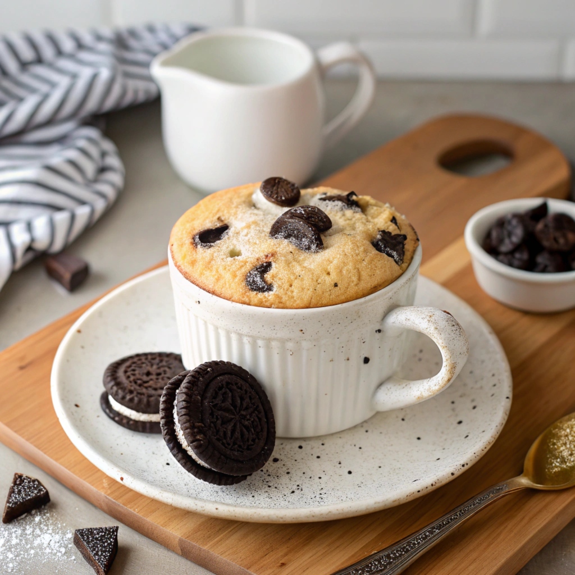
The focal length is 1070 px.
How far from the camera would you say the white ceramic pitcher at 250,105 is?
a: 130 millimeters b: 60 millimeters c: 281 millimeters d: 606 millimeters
d
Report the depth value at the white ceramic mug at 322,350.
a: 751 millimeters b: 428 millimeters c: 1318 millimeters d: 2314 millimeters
b
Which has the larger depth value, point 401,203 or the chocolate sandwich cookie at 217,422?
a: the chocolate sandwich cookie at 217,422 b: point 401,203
b
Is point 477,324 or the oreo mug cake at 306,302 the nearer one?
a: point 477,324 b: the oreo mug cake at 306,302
b
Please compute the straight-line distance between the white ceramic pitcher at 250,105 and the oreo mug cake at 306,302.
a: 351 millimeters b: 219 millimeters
b
